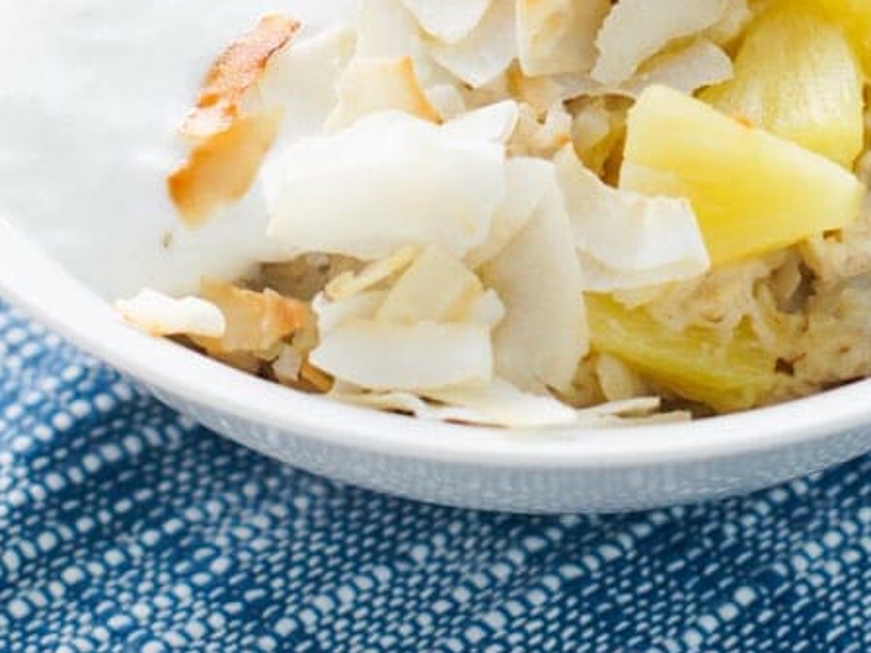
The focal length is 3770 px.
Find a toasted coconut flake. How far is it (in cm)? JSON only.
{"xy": [538, 289], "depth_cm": 39.2}
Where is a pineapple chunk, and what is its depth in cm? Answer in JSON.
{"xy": [733, 176], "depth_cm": 39.2}
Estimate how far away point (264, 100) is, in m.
0.403
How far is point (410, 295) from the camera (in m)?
0.390
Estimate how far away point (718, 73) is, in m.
0.407
